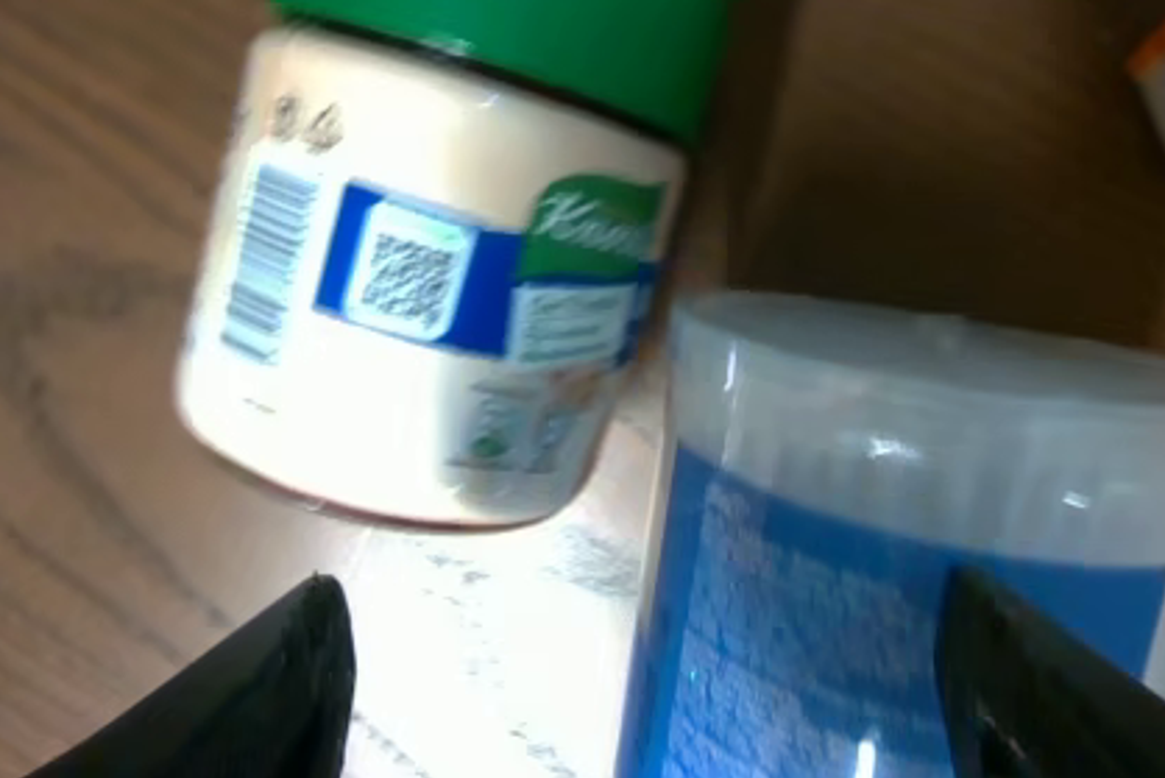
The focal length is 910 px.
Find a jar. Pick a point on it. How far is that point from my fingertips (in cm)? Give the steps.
Where the fingertips would meet: at (628, 654), depth ~ 9.5 cm
Jar: at (480, 71), depth ~ 11.2 cm
Ahead = object depth - fingertip depth = 11.2 - 9.5 = 1.7 cm
Right of the fingertips ~ -1.8 cm
Down from the fingertips ~ -6.6 cm
Total distance = sqrt(ahead**2 + right**2 + down**2) = sqrt(1.7**2 + (-1.8)**2 + (-6.6)**2) = 7.0 cm
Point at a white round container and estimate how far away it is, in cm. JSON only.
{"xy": [901, 447], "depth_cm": 9.8}
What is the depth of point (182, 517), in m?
0.191
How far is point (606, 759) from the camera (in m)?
0.186
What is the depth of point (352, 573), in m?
0.188
